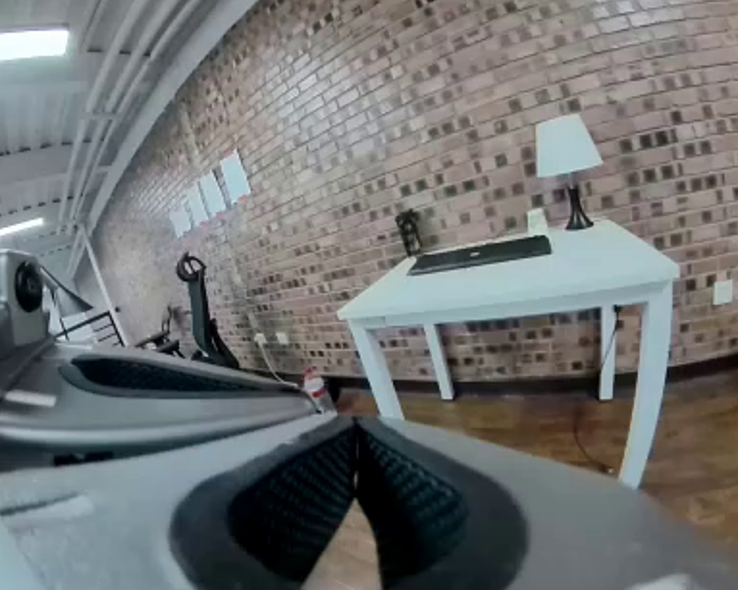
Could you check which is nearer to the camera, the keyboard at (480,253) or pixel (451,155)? keyboard at (480,253)
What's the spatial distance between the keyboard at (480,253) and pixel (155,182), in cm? 281.3
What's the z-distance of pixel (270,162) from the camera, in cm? 149.5
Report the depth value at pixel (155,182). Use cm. 219.0
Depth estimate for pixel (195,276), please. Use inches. 57.6
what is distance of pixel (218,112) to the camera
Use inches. 60.5
